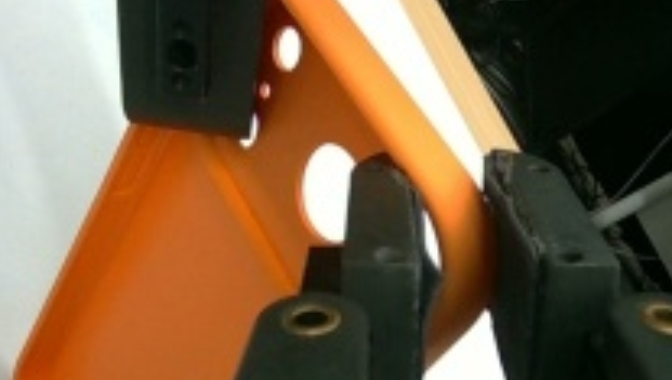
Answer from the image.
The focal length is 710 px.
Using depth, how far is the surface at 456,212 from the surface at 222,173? About 2.1 inches, straight-line.
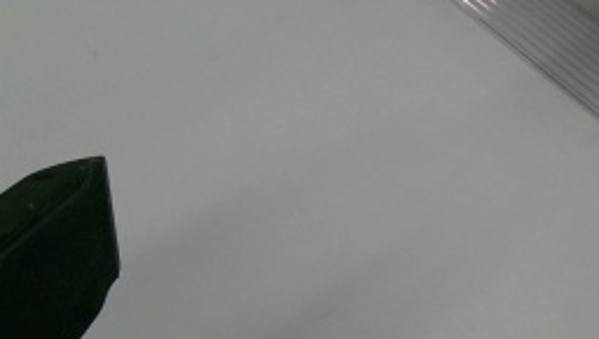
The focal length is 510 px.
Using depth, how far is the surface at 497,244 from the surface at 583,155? About 3.8 inches, straight-line.
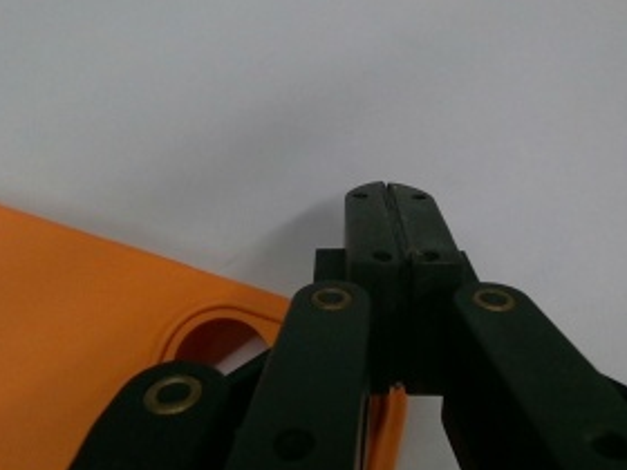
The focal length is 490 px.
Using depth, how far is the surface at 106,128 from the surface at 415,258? About 3.2 inches, straight-line.
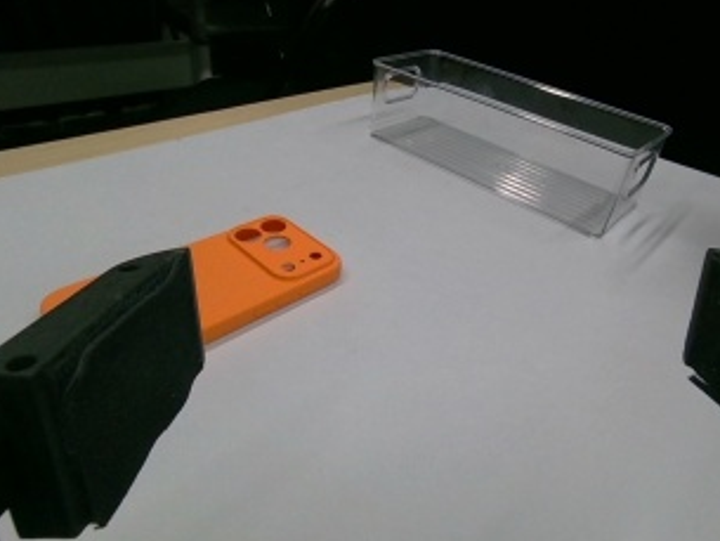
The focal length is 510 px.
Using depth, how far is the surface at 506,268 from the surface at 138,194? About 10.7 inches, straight-line.
